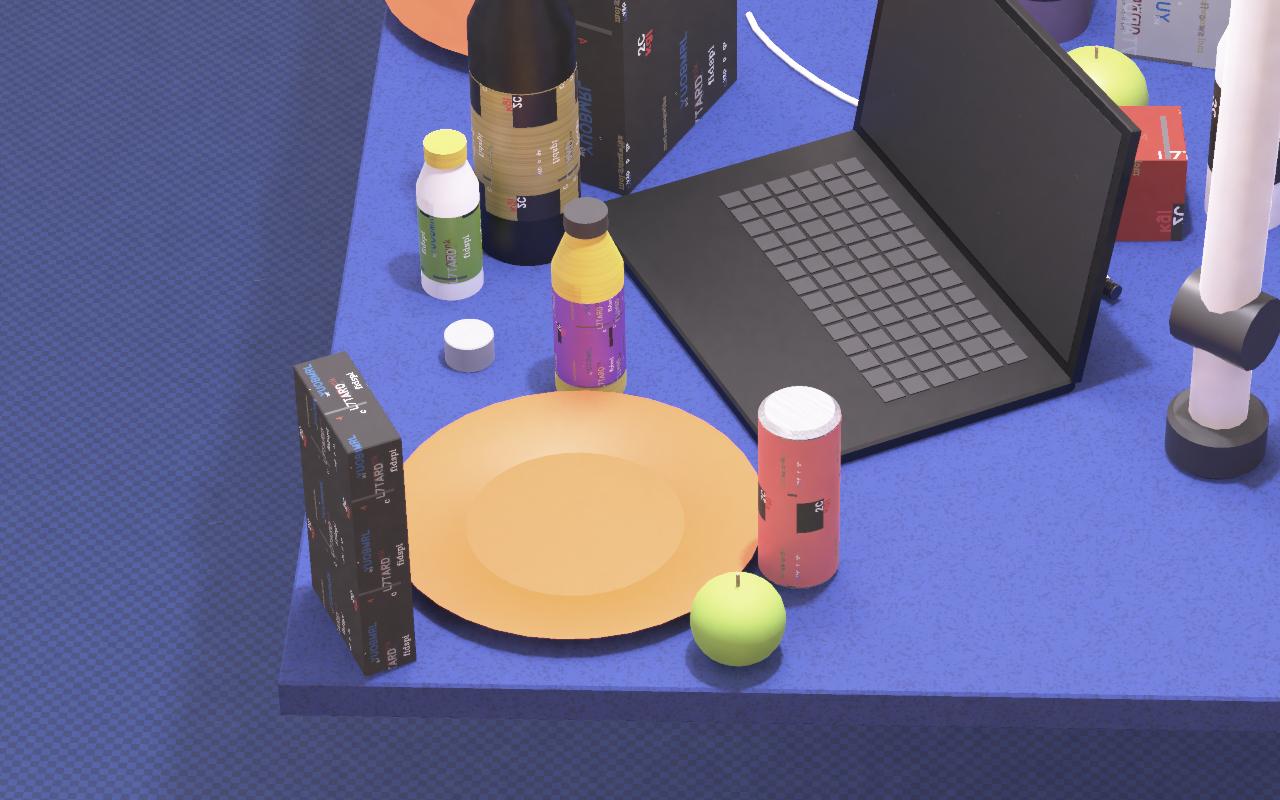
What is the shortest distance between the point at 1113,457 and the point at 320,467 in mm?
557

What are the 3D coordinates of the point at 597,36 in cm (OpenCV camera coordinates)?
(-3.0, -25.9, 302.8)

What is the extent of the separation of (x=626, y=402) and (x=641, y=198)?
237mm

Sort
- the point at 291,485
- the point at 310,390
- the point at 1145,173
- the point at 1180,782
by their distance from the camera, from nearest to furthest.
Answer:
1. the point at 310,390
2. the point at 1145,173
3. the point at 1180,782
4. the point at 291,485

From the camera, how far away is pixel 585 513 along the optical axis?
2.825 metres

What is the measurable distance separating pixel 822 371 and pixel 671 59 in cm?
30.7

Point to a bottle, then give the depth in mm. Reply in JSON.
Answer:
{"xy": [588, 302], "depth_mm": 2863}

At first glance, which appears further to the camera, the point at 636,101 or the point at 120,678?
the point at 120,678

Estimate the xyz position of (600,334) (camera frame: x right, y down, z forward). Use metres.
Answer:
(-0.027, -0.044, 2.882)

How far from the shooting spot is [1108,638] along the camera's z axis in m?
2.727

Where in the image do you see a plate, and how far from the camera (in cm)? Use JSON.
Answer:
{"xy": [577, 513], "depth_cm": 282.5}

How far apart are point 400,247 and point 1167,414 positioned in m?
0.580

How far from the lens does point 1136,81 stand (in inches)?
122.13

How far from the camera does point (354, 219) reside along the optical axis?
3090 millimetres

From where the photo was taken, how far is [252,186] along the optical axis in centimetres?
450.5

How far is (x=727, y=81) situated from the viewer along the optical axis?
10.510 ft

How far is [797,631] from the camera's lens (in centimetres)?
273.7

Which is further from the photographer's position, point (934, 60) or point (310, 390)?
point (934, 60)

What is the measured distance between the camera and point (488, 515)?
9.268 ft
